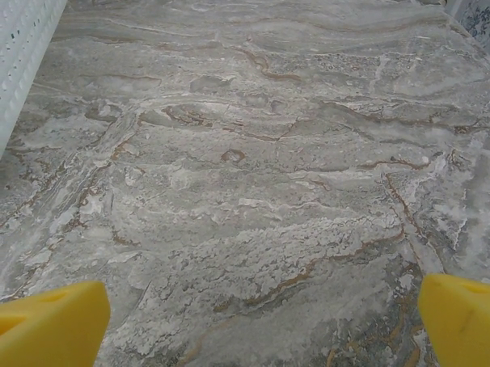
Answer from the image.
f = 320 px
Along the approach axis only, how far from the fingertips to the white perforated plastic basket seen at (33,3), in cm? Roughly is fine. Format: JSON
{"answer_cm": 19}
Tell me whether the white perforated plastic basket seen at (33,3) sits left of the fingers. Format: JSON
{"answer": true}
